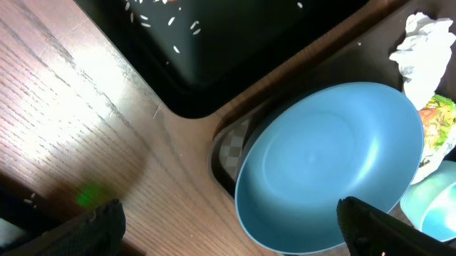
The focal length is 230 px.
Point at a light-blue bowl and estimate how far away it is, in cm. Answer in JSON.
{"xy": [336, 150], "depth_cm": 27.0}
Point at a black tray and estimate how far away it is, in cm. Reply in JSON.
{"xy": [255, 32], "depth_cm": 20.0}
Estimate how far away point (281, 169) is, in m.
0.265
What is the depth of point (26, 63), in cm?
17.7
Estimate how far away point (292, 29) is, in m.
0.203
